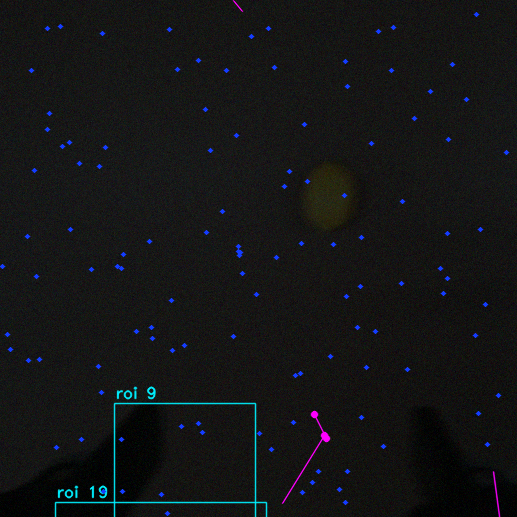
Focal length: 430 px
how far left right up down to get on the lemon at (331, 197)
right by 30 mm, then up by 116 mm

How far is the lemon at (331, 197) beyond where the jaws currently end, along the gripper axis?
about 364 mm

